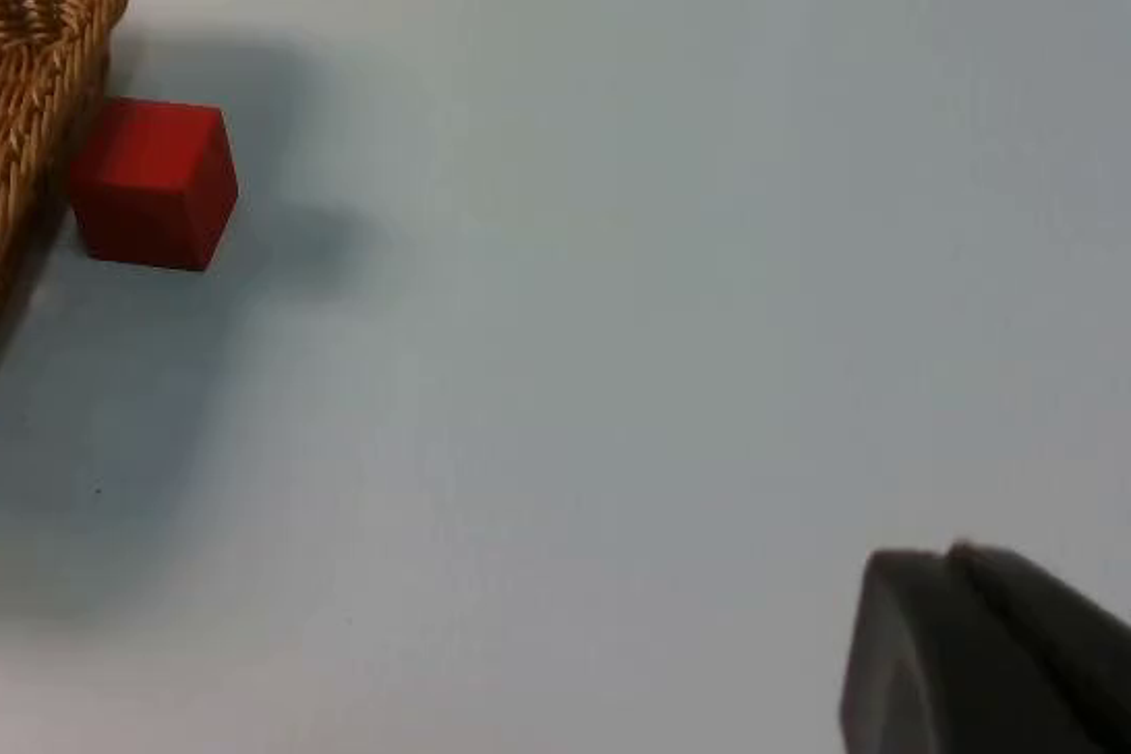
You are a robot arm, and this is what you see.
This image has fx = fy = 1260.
Width-wise, the cube comes in at 2.8 inches.
The cube lies at roughly 19.2 inches from the camera.
